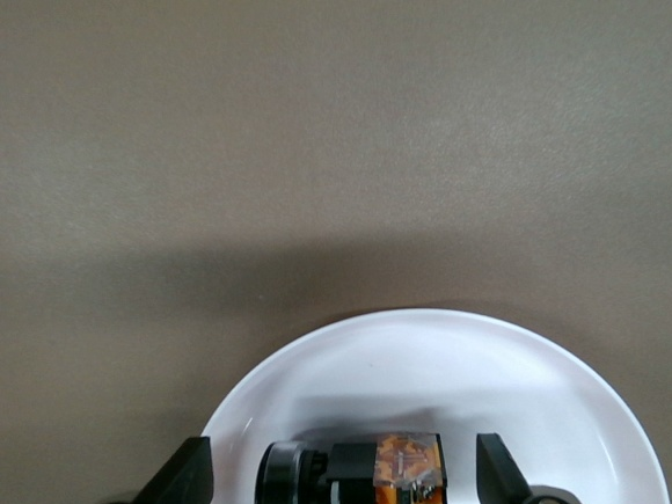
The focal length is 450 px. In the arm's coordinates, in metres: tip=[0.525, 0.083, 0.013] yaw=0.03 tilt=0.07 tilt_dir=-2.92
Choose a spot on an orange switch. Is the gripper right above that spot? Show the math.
Orange switch: pixel (353, 496)
Going straight down, the gripper lands at: (348, 423)
Error right in the picture ≈ 0.006 m
Error up in the picture ≈ -0.012 m
Picture right, in the arm's axes = (cos(yaw), sin(yaw)) = (cos(0.03), sin(0.03)) = (1.000, 0.030)
Picture up, in the arm's axes = (-sin(yaw), cos(yaw)) = (-0.030, 1.000)
Move = error right × picture right + error up × picture up = 0.006 × (1.000, 0.030) + (-0.012) × (-0.030, 1.000) = (0.006, -0.012) m
Goal = tip + move = (0.525, 0.083) + (0.006, -0.012) = (0.531, 0.071) m
Distance to move = √(0.006² + (-0.012)²) = 0.013 m
Lined up (within 0.02 m)? 0.013 < 0.02, so yes
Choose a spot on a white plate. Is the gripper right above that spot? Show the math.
White plate: pixel (464, 348)
Going straight down, the gripper lands at: (348, 423)
Error right in the picture ≈ 0.045 m
Error up in the picture ≈ 0.032 m
Picture right, in the arm's axes = (cos(yaw), sin(yaw)) = (cos(0.03), sin(0.03)) = (1.000, 0.030)
Picture up, in the arm's axes = (-sin(yaw), cos(yaw)) = (-0.030, 1.000)
Move = error right × picture right + error up × picture up = 0.045 × (1.000, 0.030) + 0.032 × (-0.030, 1.000) = (0.044, 0.033) m
Goal = tip + move = (0.525, 0.083) + (0.044, 0.033) = (0.569, 0.116) m
Distance to move = √(0.044² + 0.033²) = 0.055 m
Lined up (within 0.02 m)? 0.055 ≥ 0.02, so no
